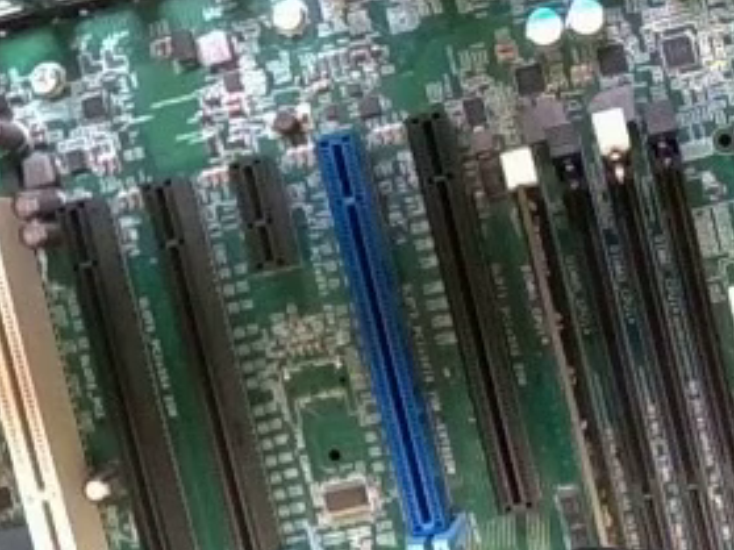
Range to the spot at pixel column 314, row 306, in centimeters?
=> 24.3 cm
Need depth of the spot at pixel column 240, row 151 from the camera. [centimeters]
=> 24.5 cm
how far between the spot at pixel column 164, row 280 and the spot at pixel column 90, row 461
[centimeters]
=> 4.8 cm
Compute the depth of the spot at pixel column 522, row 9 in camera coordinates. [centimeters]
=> 23.0 cm
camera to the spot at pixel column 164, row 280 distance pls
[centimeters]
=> 24.2 cm
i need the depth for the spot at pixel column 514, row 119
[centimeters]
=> 23.1 cm
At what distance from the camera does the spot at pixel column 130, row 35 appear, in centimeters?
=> 24.9 cm
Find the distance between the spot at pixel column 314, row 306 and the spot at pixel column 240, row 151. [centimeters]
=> 3.9 cm
